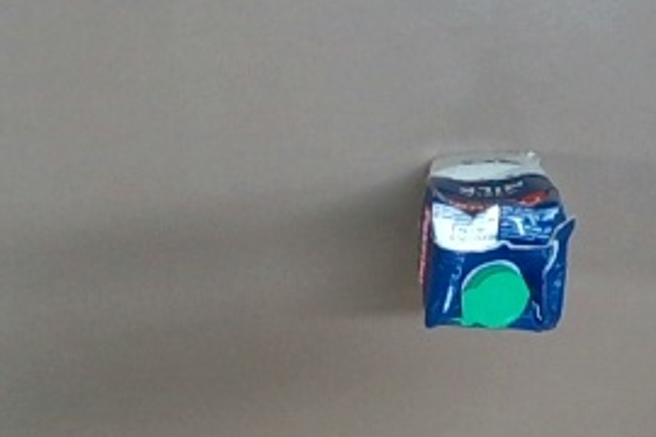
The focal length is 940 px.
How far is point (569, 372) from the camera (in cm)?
66.6
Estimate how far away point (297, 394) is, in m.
0.671
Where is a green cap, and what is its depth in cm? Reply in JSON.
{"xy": [494, 292], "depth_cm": 45.9}
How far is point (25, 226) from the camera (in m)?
0.657
